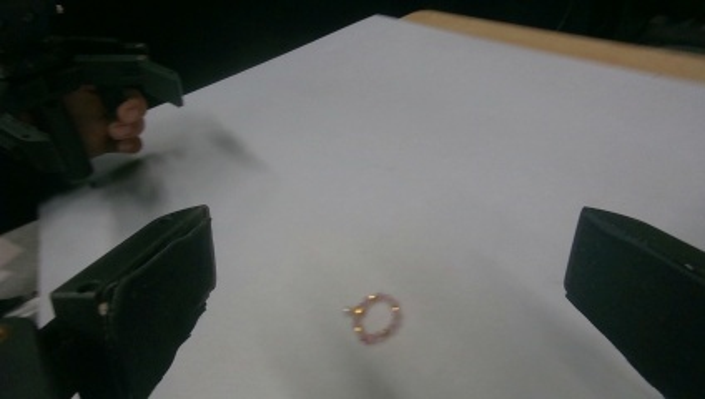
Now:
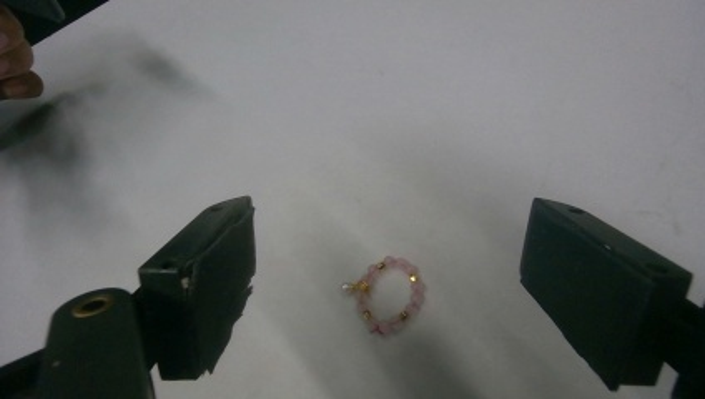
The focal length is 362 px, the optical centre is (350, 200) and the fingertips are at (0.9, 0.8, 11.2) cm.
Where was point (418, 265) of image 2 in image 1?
[401, 300]
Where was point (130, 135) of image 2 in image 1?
[199, 188]
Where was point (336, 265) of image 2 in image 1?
[341, 294]
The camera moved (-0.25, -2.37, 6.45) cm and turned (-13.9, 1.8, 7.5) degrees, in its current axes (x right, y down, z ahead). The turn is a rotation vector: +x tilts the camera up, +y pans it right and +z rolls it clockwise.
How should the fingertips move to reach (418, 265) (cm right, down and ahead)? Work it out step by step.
Same point in image 1: (401, 300)
Lens distortion: small
Corrected for the turn = (401, 300) rotated by (13.9, -1.8, -7.5) degrees = (394, 203)
Parallax in y = 203 - 265 = -62 px
Pixels from centre = 203 - 200 = 3 px
Depth = (focal length × move down - pixels from centre × move ahead) / parallax = (362 × (-2.37) - 3 × 6.45) / (-62) = (-857.94 - 19.35) / (-62) = -877.29 / (-62) = 14.1 cm
Right of the camera = (x - centre x) × depth / focal length = (418 - 350) × 14.1 / 362 = 2.6 cm
Down from the camera = (y - centre y) × depth / focal length = (265 - 200) × 14.1 / 362 = 2.5 cm
Offset = (right, down, depth) - fingertips = (2.6, 2.5, 14.1) - (0.9, 0.8, 11.2) = (1.7, 1.7, 2.9) cm
Between the fingers? no
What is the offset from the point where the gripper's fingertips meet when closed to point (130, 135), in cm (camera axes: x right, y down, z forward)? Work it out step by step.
Same point in image 1: (199, 188)
Lens distortion: small
Corrected for the turn = (199, 188) rotated by (13.9, -1.8, -7.5) degrees = (174, 119)
Parallax in x = 174 - 130 = 44 px
Pixels from centre = 174 - 350 = -176 px
Depth = (focal length × move right - pixels from centre × move ahead) / parallax = (362 × (-0.25) - (-176) × 6.45) / 44 = (-90.5 - (-1135.2)) / 44 = 1044.7 / 44 = 23.7 cm
Right of the camera ≈ -14.6 cm
Down from the camera ≈ -4.3 cm
Offset = (right, down, depth) - fingertips = (-14.6, -4.3, 23.7) - (0.9, 0.8, 11.2) = (-15.5, -5.1, 12.5) cm
Between the fingers? no
